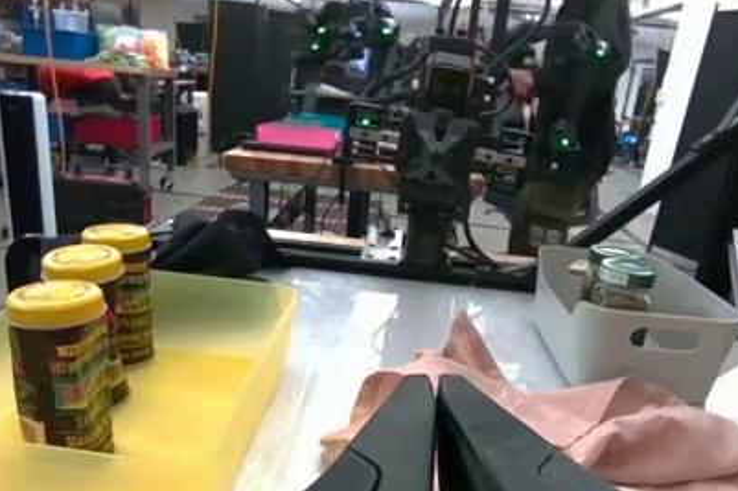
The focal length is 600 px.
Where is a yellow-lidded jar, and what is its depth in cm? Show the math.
Position in the image: (131, 238)
Edge pixels: (112, 225), (153, 351)
Size in pixels = √((153 − 112)² + (351 − 225)²) = 133 px
True size ≈ 11.1 cm
Depth = focal length × true size / size in pixels = 600 × 11.1 / 133 = 50.1 cm
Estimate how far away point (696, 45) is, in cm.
437.0
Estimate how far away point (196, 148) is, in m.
5.261
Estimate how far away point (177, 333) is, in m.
0.529
